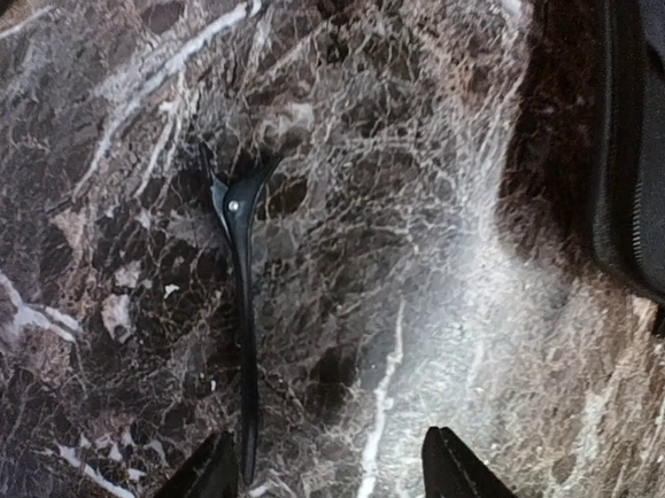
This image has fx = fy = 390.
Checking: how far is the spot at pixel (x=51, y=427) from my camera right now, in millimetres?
117 mm

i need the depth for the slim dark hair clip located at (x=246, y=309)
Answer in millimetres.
124 mm

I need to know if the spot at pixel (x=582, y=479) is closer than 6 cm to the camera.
no

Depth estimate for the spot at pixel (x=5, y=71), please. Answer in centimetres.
11.3 cm

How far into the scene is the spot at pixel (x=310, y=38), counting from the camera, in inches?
5.0 in

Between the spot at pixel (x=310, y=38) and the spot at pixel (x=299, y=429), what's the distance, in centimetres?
14.0 cm

